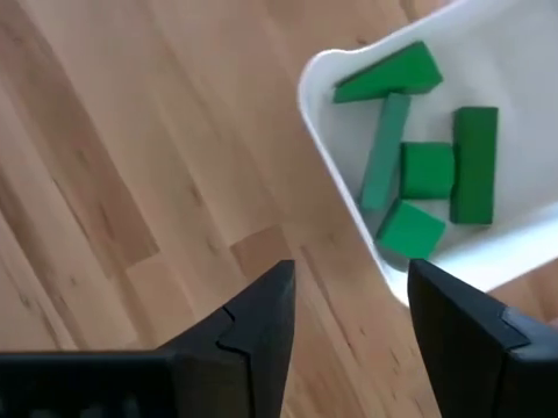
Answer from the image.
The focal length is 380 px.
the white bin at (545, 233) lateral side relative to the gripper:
Right.
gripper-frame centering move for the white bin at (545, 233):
Right by 12 cm; down by 3 cm.
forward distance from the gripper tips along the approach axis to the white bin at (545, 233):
10 cm.
